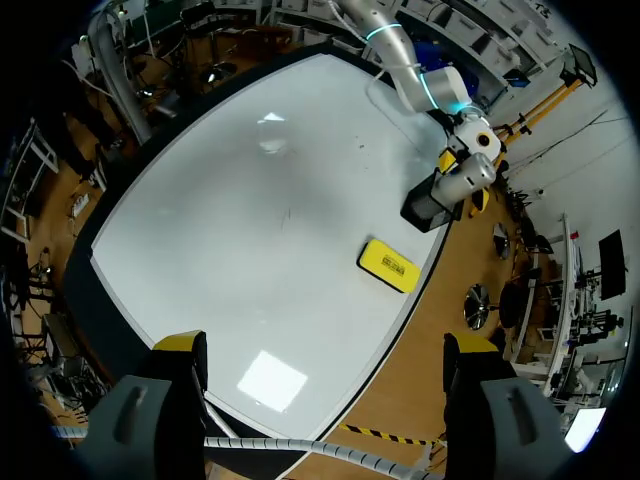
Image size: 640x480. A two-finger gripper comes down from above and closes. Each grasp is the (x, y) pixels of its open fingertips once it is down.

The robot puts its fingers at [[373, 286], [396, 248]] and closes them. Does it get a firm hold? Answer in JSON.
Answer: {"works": true}

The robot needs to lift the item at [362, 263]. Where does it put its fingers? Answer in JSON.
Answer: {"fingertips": [[381, 292], [390, 244]]}

